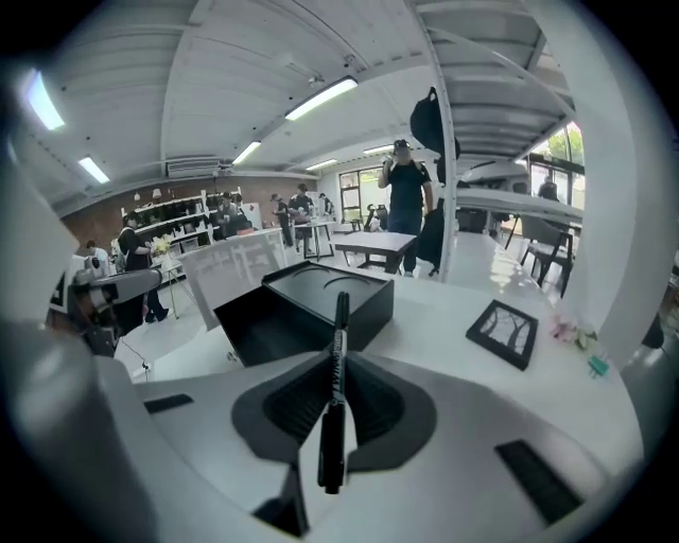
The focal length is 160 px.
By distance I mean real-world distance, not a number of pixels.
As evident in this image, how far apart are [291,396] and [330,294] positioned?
206 millimetres

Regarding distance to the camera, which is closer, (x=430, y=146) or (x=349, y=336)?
(x=349, y=336)

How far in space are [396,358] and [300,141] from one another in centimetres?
489.5

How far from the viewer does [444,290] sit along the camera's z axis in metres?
0.38

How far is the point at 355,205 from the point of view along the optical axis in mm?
4939

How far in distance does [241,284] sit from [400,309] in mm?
753

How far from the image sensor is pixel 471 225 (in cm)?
190.8

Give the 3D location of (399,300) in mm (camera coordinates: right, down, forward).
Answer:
(134, 64, 358)

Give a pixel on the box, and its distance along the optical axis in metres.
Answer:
(309,308), 0.238 metres

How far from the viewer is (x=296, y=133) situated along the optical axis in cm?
292.4

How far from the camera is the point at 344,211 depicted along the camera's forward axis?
16.952ft

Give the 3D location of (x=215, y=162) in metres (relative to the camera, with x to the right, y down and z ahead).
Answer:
(-3.240, -2.843, 2.964)

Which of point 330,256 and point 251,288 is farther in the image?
point 330,256

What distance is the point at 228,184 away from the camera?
352.9 centimetres

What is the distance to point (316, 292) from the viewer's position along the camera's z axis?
0.28 m

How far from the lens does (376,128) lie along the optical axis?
9.871 feet

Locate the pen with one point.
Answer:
(340, 318)

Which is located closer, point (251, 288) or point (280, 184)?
point (251, 288)

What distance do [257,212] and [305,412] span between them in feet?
17.46
